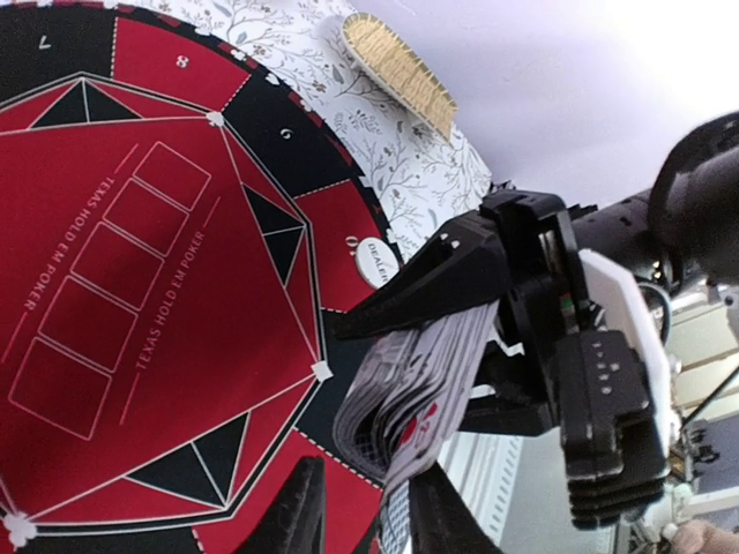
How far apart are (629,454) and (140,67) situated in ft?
1.124

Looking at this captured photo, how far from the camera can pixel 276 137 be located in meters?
0.309

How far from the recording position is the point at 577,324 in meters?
0.139

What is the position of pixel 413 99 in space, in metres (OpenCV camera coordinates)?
(0.065, -0.236, 0.502)

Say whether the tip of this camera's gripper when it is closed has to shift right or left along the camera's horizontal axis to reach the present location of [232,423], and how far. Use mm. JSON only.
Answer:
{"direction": "left", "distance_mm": 75}

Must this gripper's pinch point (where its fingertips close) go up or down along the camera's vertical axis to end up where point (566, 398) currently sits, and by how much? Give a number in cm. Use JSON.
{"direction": "up", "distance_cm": 2.1}

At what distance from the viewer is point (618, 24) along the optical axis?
455 mm

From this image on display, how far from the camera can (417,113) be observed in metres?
0.445

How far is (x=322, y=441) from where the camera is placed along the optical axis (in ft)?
0.774

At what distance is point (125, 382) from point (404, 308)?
144 mm

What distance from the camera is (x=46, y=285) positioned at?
155 millimetres

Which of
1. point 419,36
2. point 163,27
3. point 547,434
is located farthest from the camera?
point 419,36

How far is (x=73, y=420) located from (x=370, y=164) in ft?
1.111

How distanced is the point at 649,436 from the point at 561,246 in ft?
0.268

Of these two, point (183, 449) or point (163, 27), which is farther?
point (163, 27)

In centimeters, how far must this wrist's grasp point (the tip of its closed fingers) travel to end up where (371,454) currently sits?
3.2

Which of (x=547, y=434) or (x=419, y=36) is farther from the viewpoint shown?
(x=419, y=36)

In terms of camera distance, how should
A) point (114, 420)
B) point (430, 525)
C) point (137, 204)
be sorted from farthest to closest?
point (137, 204)
point (114, 420)
point (430, 525)

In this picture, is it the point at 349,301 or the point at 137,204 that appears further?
the point at 349,301

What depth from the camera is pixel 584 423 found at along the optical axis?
7.2 cm

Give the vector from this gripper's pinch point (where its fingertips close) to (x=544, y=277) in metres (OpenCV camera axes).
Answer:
(0.065, -0.050, 0.041)

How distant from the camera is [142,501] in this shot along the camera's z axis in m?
0.150

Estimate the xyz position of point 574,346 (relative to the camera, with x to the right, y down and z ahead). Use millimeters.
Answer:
(59, 21, 100)

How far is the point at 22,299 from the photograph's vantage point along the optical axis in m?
0.143

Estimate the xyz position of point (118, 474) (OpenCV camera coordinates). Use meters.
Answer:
(-0.121, 0.099, 0.148)

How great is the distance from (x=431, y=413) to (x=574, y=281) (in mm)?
75

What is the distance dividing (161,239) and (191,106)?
11.6 centimetres
